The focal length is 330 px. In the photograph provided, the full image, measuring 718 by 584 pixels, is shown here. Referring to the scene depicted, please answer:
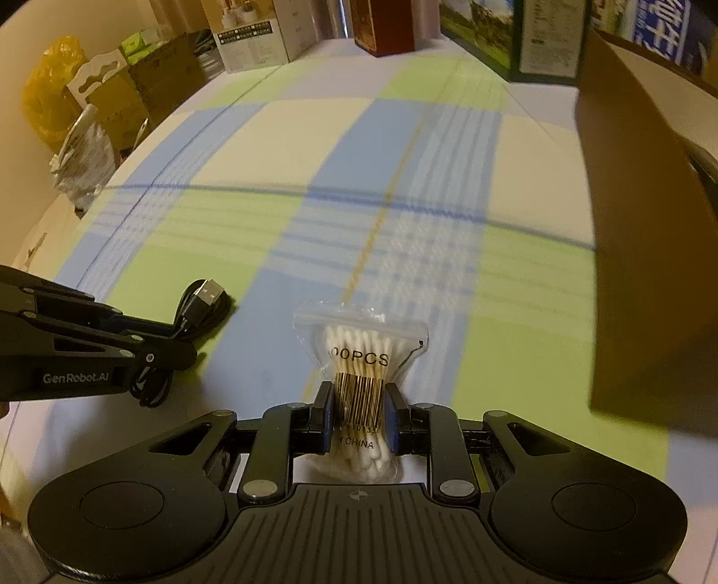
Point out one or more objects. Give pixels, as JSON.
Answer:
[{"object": "brown cardboard box", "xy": [646, 234]}]

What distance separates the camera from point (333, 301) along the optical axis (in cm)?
20.9

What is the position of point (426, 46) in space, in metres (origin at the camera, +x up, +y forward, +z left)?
(0.437, 0.419, -0.113)

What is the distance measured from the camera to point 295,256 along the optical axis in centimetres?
23.2

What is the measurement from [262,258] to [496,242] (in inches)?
6.48

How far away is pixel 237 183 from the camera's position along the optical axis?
28.9cm

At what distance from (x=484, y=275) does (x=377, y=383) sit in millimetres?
109

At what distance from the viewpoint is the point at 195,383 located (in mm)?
192

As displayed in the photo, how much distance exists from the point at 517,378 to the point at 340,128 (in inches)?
11.16

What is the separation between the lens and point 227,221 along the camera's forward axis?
0.264 metres

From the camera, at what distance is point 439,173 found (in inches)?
9.93

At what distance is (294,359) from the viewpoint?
19.2cm

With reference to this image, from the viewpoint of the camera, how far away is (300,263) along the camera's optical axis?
228 millimetres

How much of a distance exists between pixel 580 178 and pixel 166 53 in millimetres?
1311

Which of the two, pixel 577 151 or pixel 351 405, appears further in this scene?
pixel 577 151

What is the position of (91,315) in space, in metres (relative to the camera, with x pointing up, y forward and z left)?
(-0.002, 0.154, 0.158)

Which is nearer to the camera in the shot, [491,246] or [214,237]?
[491,246]

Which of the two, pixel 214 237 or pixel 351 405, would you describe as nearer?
pixel 351 405
